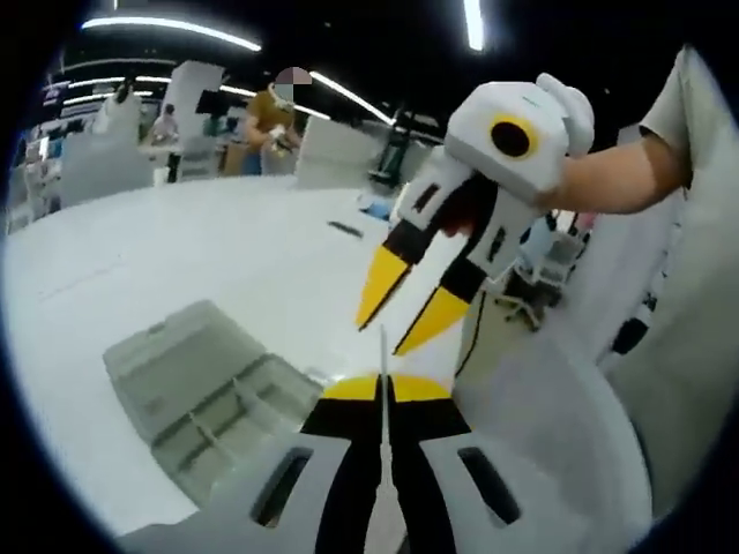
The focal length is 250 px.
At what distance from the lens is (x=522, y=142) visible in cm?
9.9

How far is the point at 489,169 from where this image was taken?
0.137m

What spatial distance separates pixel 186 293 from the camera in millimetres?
288

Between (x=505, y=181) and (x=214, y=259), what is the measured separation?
1.554ft

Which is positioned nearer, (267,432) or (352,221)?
(267,432)

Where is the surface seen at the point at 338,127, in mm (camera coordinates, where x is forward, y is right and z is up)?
(1158, -223, 768)

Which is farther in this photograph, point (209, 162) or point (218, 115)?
point (218, 115)

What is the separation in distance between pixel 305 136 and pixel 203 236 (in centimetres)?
74.1

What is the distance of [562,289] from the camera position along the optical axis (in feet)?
7.817

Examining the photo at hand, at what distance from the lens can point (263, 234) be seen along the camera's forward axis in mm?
553

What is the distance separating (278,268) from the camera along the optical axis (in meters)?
0.443

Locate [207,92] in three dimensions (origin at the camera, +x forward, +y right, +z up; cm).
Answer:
(209.9, -243.2, 248.4)

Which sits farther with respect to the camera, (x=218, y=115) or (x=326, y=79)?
(x=326, y=79)

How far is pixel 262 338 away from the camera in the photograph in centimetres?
28.2

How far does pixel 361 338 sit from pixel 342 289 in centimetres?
12.7

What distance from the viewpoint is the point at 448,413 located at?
0.071 m

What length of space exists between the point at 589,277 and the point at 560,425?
107.65 inches

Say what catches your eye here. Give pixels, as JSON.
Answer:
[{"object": "open box", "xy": [207, 391]}, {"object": "divider", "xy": [383, 352]}]
